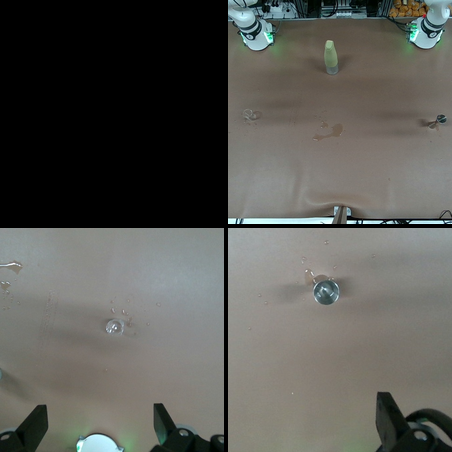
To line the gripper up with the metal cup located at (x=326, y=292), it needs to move 26 mm to the right.
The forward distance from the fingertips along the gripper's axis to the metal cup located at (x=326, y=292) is 325 mm.
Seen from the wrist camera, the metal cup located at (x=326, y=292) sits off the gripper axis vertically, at 62 mm up.
